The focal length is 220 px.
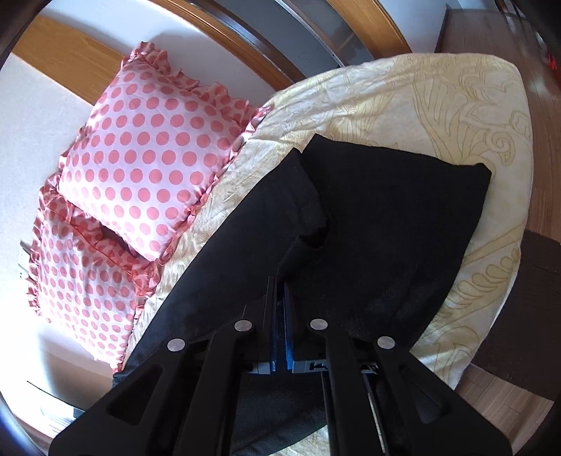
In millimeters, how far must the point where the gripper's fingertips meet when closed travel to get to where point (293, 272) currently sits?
13

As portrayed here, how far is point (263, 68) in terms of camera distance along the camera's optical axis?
1.755ft

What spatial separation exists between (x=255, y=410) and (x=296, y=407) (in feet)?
0.113

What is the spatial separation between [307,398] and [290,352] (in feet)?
0.209

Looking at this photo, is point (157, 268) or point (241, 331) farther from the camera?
point (157, 268)

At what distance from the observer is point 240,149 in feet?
1.305

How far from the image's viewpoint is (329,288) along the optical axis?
126mm

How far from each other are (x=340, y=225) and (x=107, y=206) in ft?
1.508

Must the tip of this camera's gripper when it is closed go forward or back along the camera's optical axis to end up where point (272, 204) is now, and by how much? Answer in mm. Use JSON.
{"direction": "forward", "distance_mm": 71}

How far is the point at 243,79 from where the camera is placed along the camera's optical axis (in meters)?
0.526

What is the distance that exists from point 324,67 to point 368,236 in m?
2.575

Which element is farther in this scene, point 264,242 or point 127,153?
point 127,153

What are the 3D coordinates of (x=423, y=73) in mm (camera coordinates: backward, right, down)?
(-142, 149, -161)

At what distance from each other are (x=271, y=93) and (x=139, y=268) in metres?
0.630

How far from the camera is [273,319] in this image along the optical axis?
82 millimetres

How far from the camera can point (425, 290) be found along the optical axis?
8.6 centimetres

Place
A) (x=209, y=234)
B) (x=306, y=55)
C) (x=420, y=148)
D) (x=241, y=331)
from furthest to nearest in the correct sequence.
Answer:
(x=306, y=55) > (x=209, y=234) > (x=420, y=148) > (x=241, y=331)

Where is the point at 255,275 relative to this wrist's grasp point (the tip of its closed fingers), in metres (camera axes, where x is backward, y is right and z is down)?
(-0.049, -0.022, 0.004)

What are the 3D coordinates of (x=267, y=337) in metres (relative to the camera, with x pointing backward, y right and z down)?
(-0.072, -0.005, 0.040)

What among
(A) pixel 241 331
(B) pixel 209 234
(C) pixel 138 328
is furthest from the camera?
(C) pixel 138 328

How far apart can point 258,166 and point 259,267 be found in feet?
0.555

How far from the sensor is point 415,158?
121 mm

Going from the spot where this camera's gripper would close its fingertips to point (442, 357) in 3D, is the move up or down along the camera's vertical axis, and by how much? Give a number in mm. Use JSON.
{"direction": "down", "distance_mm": 23}

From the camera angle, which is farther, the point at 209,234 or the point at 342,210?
the point at 209,234

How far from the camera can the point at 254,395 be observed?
116 mm

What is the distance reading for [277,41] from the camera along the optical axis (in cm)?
158.5

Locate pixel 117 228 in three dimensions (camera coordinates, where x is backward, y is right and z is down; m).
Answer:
(-0.391, -0.368, 0.001)
